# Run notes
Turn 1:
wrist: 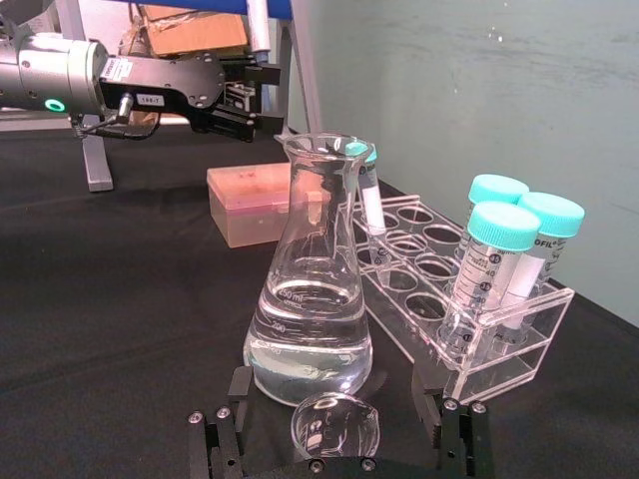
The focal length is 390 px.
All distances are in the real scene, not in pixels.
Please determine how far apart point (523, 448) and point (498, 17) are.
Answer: about 799 mm
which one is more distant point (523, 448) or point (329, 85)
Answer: point (329, 85)
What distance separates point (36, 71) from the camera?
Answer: about 294 mm
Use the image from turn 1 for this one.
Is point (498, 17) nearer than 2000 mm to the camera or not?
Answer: yes
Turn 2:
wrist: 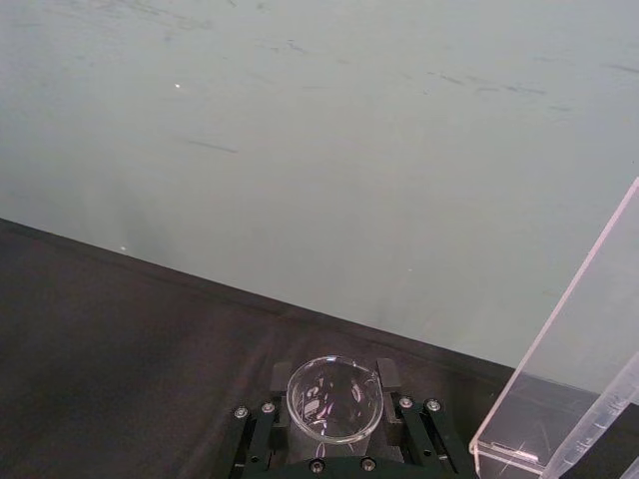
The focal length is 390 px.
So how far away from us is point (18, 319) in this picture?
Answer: about 259 mm
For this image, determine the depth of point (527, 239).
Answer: about 612 mm
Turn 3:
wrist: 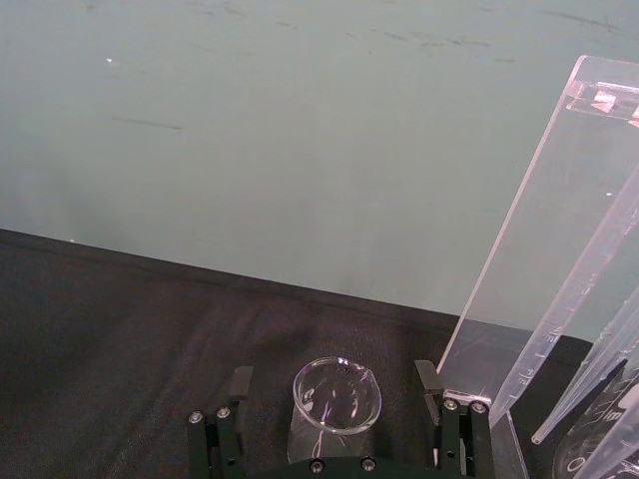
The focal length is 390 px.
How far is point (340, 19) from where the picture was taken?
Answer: about 513 mm
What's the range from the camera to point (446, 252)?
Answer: about 690 mm
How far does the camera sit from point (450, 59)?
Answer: about 519 mm
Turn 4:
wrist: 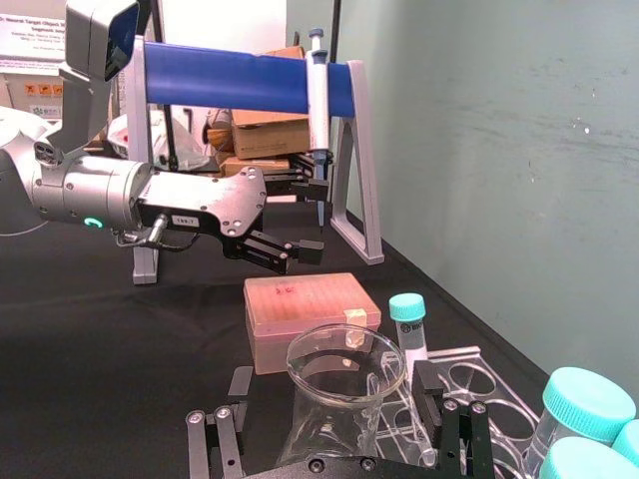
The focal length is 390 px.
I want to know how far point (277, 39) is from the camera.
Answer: about 2456 mm
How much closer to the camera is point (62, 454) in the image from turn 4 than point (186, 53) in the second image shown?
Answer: 339 mm
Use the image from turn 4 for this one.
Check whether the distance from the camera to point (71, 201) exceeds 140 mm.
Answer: yes
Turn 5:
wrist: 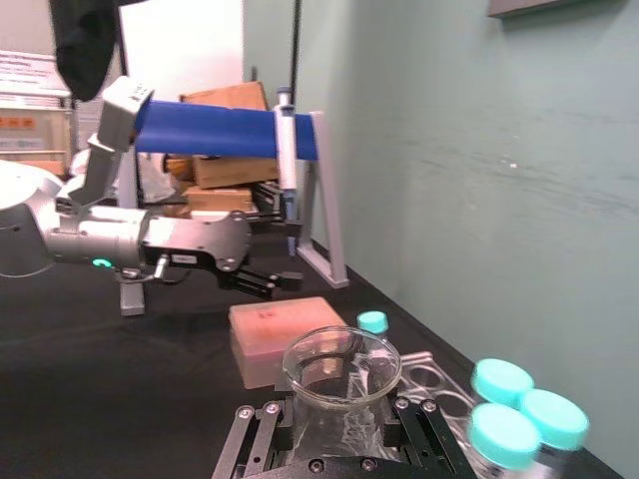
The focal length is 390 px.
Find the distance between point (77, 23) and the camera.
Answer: about 1036 mm
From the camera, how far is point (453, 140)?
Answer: about 955 mm
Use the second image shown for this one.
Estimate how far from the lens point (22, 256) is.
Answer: about 311 mm
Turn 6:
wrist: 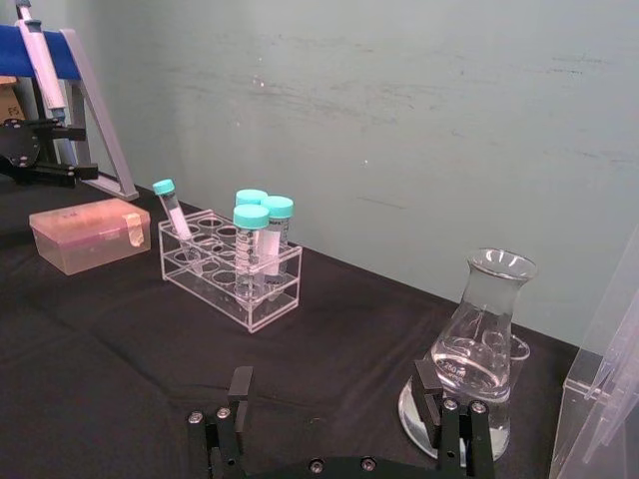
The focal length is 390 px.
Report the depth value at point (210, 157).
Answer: about 1182 mm
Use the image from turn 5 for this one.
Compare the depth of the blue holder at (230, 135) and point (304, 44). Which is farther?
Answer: point (304, 44)
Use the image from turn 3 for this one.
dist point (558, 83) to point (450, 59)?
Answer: about 146 mm
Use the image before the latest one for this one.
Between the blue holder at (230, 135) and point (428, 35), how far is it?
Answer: about 721 mm
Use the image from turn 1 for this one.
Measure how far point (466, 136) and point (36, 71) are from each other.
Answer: about 802 mm
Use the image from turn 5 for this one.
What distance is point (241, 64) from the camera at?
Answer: about 2549 mm
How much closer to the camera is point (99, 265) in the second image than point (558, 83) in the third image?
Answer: 194 mm
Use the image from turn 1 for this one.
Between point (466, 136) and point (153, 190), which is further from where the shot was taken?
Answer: point (466, 136)
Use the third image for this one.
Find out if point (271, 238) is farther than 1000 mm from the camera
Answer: no
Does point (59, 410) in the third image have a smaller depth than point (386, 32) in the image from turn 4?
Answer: yes
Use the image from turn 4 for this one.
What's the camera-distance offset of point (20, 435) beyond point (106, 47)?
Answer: about 56 mm
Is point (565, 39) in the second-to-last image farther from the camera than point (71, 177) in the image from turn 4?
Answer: yes
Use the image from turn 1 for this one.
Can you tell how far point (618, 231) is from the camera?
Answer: about 648 mm
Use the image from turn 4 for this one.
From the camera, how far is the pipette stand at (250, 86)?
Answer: about 475 mm
